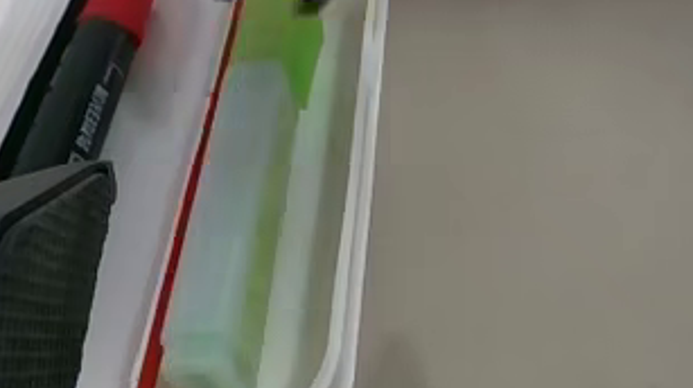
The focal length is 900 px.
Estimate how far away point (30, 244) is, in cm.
7.8
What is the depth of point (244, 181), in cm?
21.6
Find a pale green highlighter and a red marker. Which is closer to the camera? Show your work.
Pale green highlighter: pixel (238, 244), depth ≈ 20.4 cm
Red marker: pixel (86, 73), depth ≈ 23.8 cm
Depths: 20.4 < 23.8
Closer: pale green highlighter
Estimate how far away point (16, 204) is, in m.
0.080
